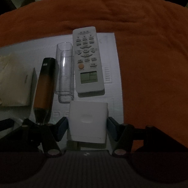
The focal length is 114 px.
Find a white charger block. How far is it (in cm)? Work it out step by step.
Position in the image: (88, 118)
Edges: (85, 142), (89, 101)
Apparent span = sqrt((89 - 85)^2 + (142 - 101)^2) = 41 px
True span: about 5.1 cm
Distance = focal length * true span / apparent span = 114 * 5.1 / 41 = 14.2 cm
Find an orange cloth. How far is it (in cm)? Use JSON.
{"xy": [156, 51], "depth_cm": 23.4}
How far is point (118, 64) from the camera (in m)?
0.21
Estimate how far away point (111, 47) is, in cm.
21.7
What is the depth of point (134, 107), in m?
0.21
